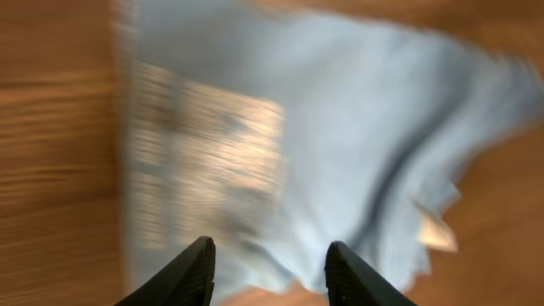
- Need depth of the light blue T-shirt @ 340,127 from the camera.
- 20 centimeters or so.
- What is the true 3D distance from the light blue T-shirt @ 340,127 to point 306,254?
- Looks like 11 centimeters.
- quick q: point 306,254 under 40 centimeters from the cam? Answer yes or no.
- Yes.
